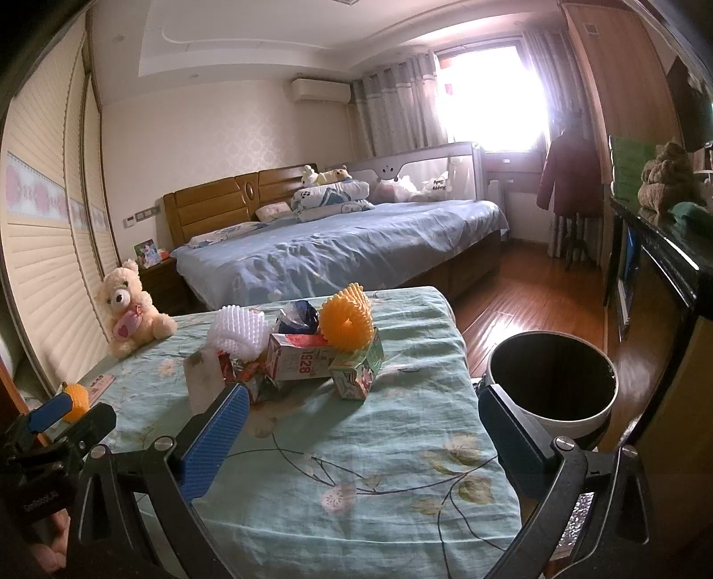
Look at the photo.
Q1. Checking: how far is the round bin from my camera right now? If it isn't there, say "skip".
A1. Close to 0.364 m.

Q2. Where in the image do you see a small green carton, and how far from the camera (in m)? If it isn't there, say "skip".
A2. (356, 371), 0.281 m

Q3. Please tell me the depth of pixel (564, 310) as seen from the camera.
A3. It's 1.247 m away.

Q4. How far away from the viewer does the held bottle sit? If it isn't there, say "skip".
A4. skip

